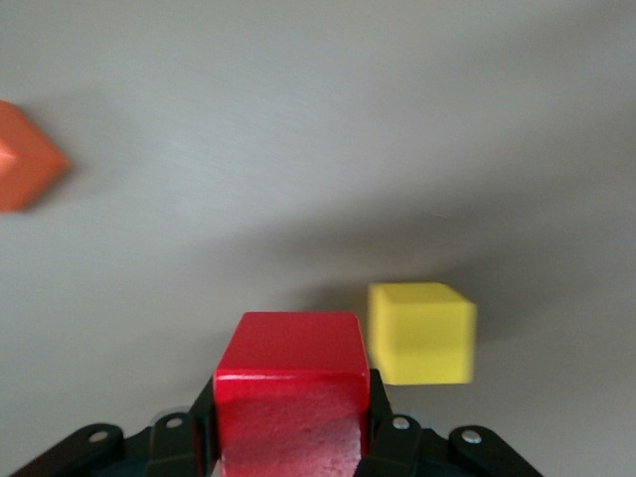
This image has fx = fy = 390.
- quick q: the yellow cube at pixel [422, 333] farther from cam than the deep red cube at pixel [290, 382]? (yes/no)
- yes
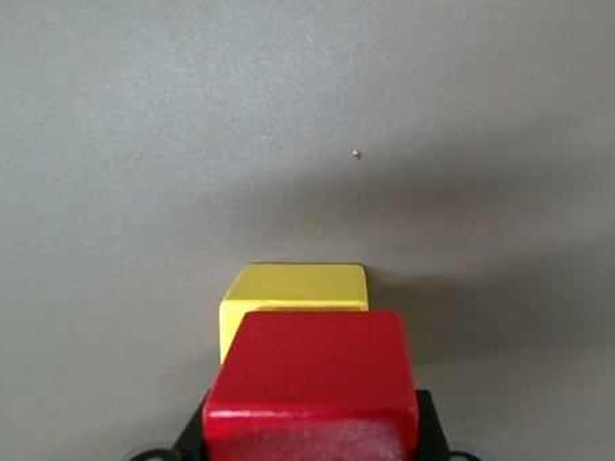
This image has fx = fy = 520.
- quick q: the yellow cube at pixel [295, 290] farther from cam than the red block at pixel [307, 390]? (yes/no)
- yes
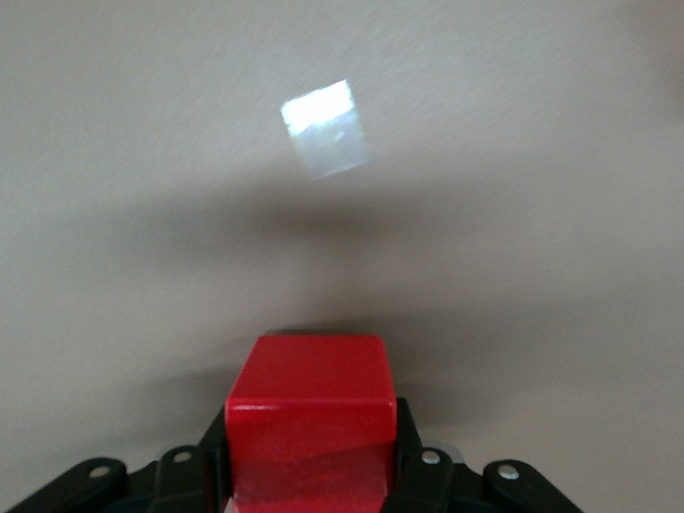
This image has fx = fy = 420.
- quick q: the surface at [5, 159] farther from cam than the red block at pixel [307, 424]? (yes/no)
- yes
